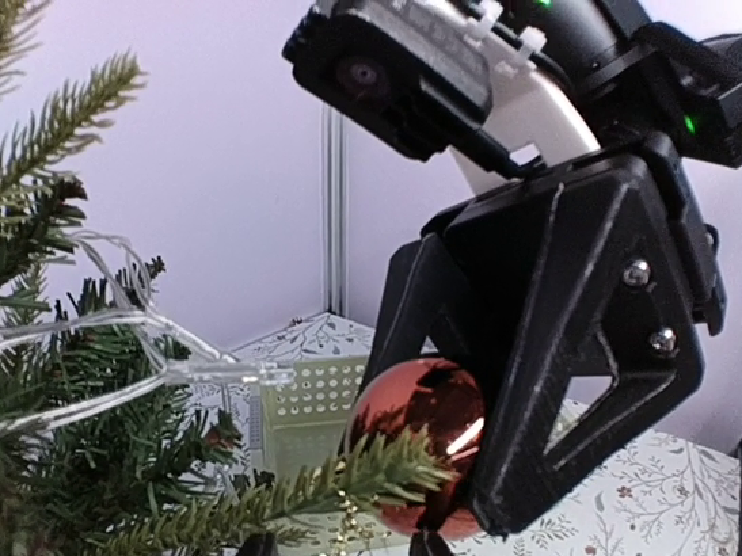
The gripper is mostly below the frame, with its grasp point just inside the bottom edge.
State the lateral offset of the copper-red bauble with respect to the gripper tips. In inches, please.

0.7 inches to the right

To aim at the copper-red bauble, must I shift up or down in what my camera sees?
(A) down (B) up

(B) up

